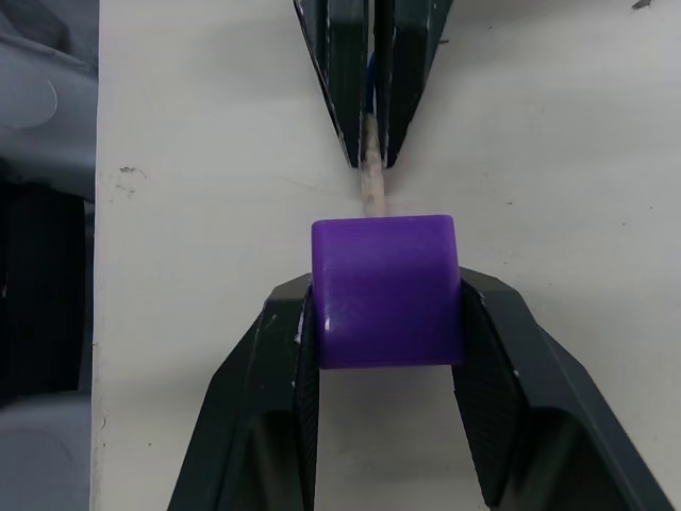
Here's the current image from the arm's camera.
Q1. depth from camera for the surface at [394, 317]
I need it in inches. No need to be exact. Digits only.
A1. 3

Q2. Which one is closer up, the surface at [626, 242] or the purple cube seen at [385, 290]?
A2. purple cube seen at [385, 290]

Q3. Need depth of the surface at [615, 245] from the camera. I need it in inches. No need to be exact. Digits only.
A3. 4

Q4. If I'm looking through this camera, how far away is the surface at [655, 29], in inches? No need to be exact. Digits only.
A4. 5

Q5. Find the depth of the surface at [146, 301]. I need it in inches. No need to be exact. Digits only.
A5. 4

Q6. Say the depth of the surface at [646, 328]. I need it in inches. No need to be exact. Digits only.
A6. 4

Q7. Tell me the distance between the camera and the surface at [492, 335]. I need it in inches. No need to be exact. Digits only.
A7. 3

